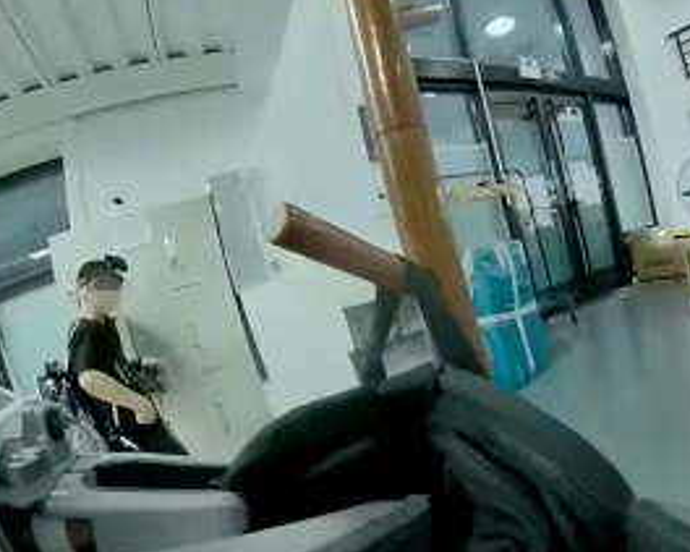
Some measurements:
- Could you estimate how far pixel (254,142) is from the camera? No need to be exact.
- 2.8 m.
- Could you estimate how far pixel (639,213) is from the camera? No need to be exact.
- 4.0 m.
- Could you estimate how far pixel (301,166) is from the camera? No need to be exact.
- 2.8 m.
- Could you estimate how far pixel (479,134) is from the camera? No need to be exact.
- 3.5 m.
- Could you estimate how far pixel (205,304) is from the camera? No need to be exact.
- 2.2 m.
